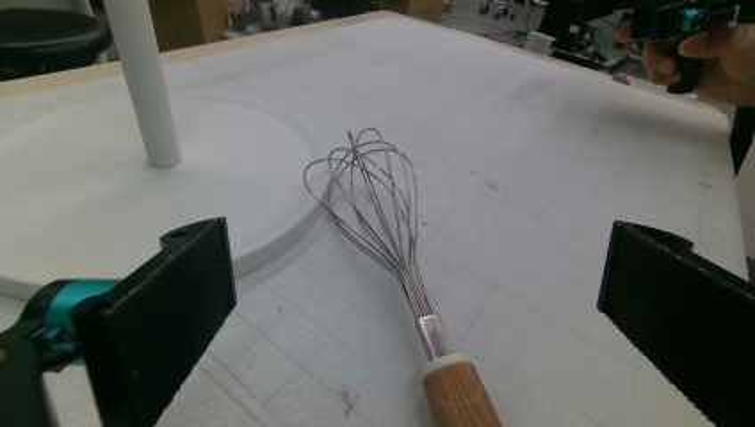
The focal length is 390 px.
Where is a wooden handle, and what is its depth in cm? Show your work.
Pixel: (460, 404)
Edge pixels: (429, 409), (485, 391)
Apparent size = √((485 − 429)² + (409 − 391)²) = 59 px
Real size ≈ 2.2 cm
Distance from the camera = focal length × real size / apparent size = 390 × 2.2 / 59 = 14.5 cm
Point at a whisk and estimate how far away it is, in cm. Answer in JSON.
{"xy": [365, 191], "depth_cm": 26.5}
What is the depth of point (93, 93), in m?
0.326
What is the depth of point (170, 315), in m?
0.066
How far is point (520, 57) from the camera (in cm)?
59.6
